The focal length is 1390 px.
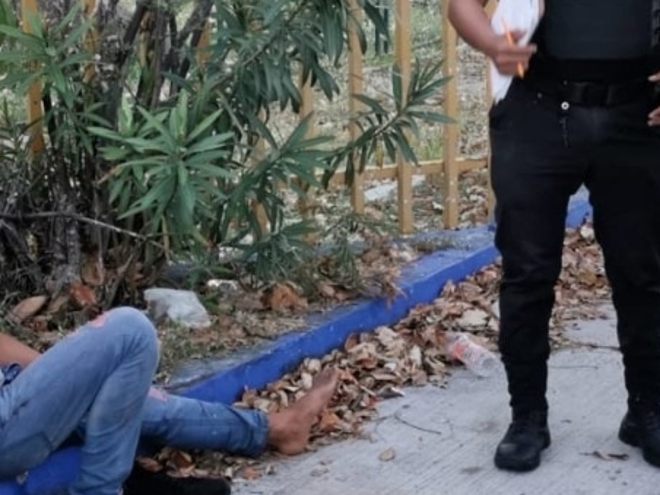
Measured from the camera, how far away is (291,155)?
177 inches

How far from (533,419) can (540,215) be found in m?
0.63

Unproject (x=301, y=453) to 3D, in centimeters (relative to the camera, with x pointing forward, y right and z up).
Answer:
(421, -9, -62)

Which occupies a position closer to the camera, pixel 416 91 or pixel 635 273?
pixel 635 273

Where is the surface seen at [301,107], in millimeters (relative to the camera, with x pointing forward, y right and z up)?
(4935, -102, 499)

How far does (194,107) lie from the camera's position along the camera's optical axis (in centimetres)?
446

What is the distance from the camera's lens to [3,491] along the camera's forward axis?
3.55 meters

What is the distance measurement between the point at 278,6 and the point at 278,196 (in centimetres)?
65

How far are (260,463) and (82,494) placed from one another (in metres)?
0.73

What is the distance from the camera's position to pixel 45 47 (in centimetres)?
418

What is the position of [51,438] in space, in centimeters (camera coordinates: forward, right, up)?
(346, -69, -48)

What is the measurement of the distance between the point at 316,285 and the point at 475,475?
4.54ft

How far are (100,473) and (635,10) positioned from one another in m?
1.91

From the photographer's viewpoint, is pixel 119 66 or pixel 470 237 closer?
pixel 119 66

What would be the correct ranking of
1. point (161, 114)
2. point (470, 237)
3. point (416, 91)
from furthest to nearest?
point (470, 237) > point (416, 91) > point (161, 114)

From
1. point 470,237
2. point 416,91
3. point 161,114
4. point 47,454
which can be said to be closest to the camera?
point 47,454

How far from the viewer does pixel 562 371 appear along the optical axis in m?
5.00

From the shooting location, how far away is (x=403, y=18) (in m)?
5.72

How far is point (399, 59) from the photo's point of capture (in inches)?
222

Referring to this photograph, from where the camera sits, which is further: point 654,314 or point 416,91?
point 416,91

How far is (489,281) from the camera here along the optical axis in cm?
599

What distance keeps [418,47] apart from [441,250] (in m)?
1.06

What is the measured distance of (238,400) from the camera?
4.48 m
